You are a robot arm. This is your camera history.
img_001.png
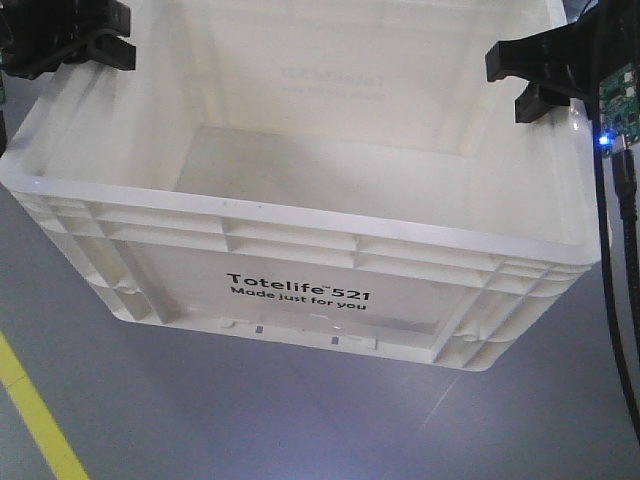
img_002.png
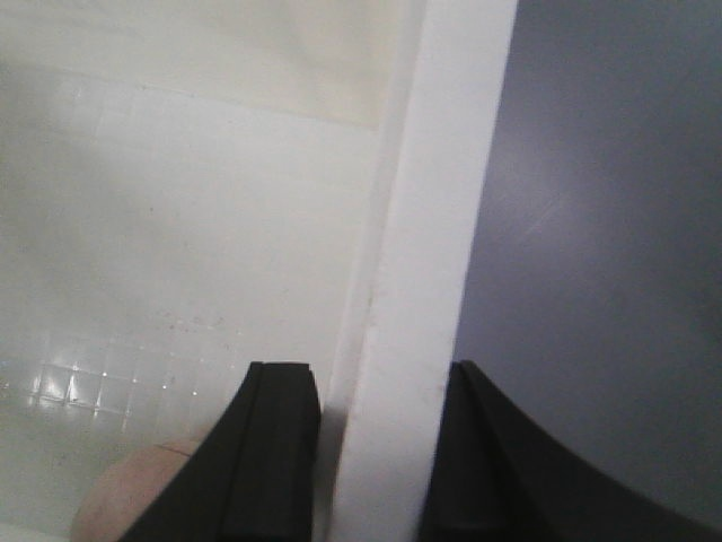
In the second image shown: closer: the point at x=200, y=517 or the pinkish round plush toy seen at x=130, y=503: point at x=200, y=517
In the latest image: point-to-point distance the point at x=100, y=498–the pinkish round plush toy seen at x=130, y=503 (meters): 0.020
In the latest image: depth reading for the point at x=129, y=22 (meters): 0.262
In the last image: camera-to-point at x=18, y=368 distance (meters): 0.317
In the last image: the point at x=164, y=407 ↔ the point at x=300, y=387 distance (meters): 0.236
